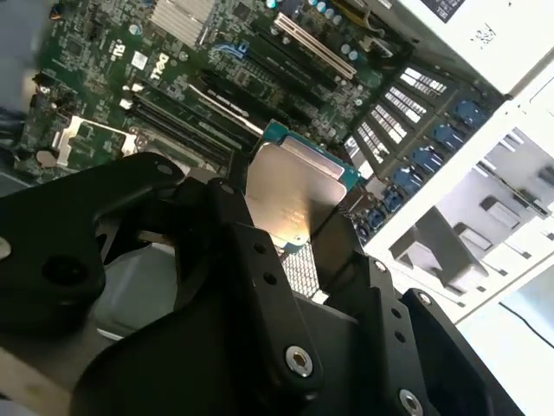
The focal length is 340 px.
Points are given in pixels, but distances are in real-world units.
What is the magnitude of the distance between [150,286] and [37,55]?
10.17 inches

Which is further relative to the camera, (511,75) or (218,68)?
(218,68)

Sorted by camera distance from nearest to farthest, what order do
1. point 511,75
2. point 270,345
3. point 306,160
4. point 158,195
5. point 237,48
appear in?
point 270,345, point 158,195, point 306,160, point 511,75, point 237,48

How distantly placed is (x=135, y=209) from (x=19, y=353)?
0.045 meters

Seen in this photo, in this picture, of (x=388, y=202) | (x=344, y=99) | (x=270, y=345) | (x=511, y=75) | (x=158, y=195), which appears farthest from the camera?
(x=344, y=99)

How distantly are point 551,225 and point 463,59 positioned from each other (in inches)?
15.68

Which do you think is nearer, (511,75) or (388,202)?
(511,75)

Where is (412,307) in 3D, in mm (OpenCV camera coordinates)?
(44, 32, 110)

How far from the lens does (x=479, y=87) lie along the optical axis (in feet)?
0.700

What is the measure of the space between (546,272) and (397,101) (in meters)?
0.419

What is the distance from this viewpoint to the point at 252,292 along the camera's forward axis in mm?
72

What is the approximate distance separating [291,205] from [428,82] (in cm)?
19.4

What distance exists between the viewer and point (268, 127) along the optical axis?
0.431 ft

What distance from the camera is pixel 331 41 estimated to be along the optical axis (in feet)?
1.021

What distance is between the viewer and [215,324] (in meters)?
0.072

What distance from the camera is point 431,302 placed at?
11.1 centimetres

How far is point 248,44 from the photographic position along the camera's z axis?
0.314 m

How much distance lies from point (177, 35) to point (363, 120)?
19.4cm

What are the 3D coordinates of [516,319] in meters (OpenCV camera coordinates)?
(0.400, 0.186, 0.564)

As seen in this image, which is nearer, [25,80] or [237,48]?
[237,48]

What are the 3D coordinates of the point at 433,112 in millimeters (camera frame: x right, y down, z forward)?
(114, -69, 247)

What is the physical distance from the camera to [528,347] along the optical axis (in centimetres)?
60.8

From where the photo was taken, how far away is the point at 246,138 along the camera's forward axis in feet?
1.181
